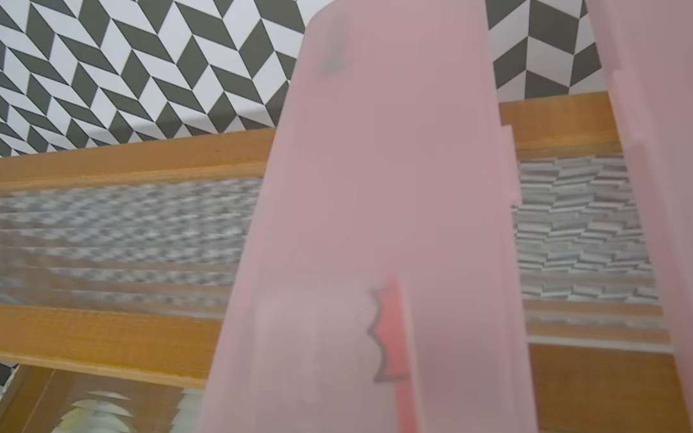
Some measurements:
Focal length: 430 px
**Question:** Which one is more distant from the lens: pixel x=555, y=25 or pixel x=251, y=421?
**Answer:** pixel x=555, y=25

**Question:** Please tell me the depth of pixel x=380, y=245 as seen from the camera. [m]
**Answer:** around 0.11 metres

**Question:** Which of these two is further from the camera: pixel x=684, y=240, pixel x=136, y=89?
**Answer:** pixel x=136, y=89

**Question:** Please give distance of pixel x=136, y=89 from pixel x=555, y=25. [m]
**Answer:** around 0.27 metres

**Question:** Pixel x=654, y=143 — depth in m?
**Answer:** around 0.12 metres

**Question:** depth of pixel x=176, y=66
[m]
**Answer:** around 0.29 metres

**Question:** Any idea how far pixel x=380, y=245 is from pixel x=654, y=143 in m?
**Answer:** around 0.07 metres

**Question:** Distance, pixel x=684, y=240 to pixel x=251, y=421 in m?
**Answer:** around 0.10 metres

